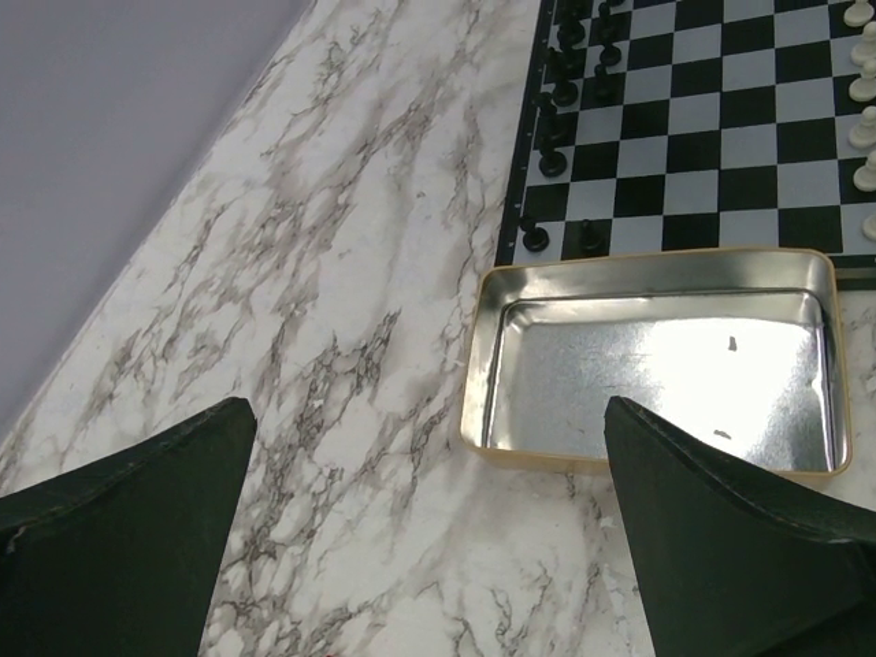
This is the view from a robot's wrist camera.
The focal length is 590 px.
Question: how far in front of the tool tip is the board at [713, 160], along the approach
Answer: About 24.4 centimeters along the axis.

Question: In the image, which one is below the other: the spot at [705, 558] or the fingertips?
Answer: The spot at [705, 558] appears below the fingertips in the image.

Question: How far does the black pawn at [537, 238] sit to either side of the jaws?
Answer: Something like 6.4 centimeters to the right.

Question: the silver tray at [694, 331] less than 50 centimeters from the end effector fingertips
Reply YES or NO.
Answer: YES.

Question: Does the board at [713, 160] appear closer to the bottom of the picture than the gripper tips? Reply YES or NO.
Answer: NO.

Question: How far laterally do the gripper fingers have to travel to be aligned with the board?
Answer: Something like 17.3 centimeters to the right.

